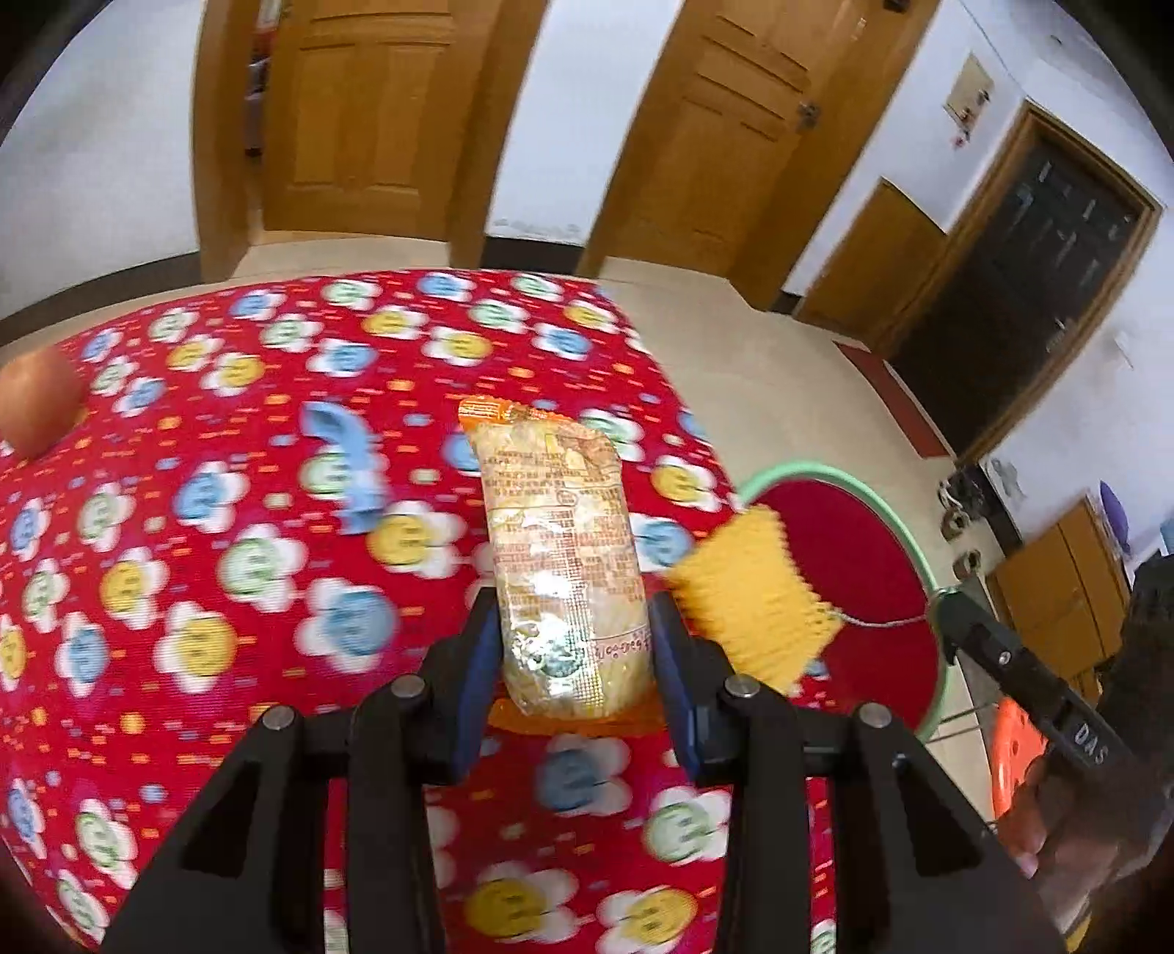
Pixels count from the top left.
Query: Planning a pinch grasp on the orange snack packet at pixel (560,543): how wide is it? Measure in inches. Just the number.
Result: 1.5
